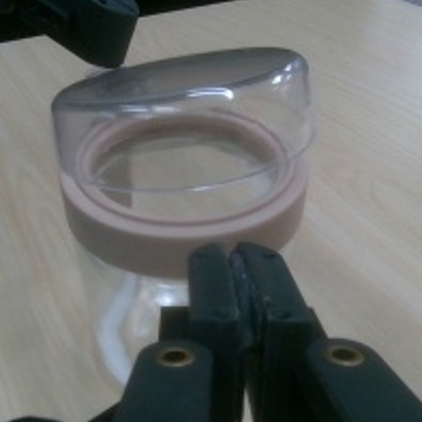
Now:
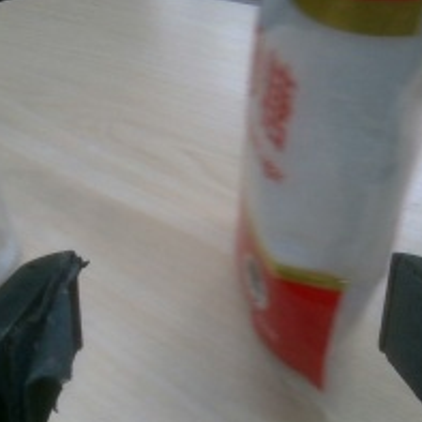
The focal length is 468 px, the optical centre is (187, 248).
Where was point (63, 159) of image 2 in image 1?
[316, 221]
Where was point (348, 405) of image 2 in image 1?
out of view
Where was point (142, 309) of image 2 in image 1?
out of view
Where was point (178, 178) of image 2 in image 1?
out of view
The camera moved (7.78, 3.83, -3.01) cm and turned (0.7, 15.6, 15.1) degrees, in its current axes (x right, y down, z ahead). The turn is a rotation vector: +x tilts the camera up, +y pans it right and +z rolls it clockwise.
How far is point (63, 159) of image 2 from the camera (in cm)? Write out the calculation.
Same point in image 1: (316, 221)
Lens distortion: small
With the camera's turn undone = (316, 221) rotated by (-0.7, -15.6, -15.1) degrees = (177, 212)
Disparity in x = 177 - 63 = 114 px
Pixels from centre = 177 - 187 = -10 px
Depth = (focal length · move right - pixels from centre · move ahead) / disparity = (468 · 7.78 - (-10) · (-3.01)) / 114 = (3641.04 - 30.1) / 114 = 3610.94 / 114 = 31.7 cm
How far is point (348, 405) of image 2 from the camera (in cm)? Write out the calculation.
Same point in image 1: out of view, so can't triangulate
Depth ≈ 17.5 cm
